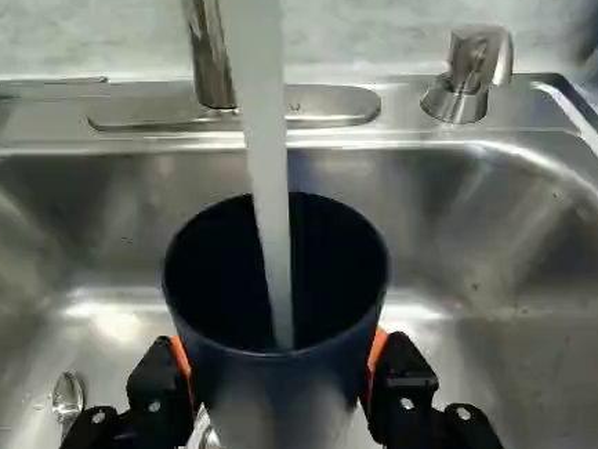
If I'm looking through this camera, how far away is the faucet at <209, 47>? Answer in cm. 24.5
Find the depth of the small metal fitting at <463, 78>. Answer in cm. 28.3
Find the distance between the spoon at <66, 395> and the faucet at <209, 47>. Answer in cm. 36.9
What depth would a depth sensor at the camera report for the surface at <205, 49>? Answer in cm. 24.8
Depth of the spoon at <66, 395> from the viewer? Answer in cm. 32.0
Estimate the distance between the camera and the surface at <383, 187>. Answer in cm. 30.8
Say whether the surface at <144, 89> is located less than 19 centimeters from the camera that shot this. no
